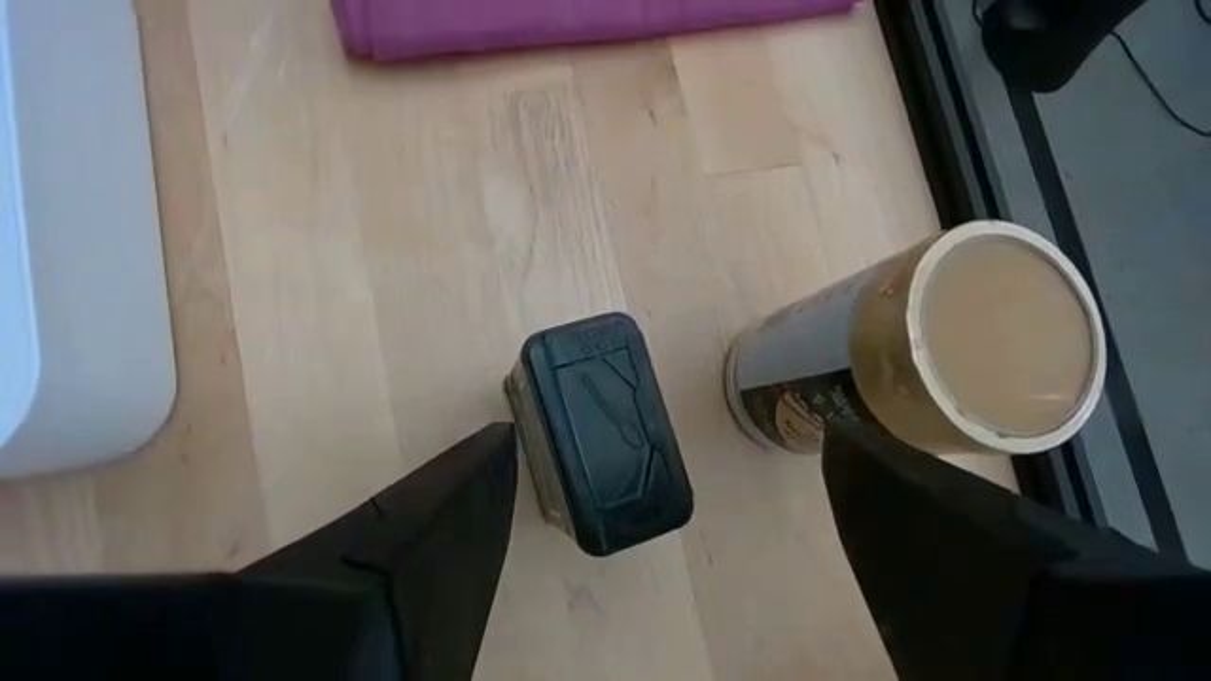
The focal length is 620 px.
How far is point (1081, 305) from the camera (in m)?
0.156
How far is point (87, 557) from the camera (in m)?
0.192
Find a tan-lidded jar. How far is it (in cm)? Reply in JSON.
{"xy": [943, 349], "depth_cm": 14.6}
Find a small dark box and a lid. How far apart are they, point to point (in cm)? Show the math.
Small dark box: pixel (595, 428), depth: about 15.4 cm
Lid: pixel (1007, 320), depth: about 15.1 cm
Difference in the image plane: about 10.6 cm
Depth difference = 15.4 - 15.1 = 0.3 cm
Distance = sqrt(difference in the image plane^2 + depth difference^2) = sqrt(10.6^2 + 0.3^2) = 10.6 cm
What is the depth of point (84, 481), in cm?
19.5
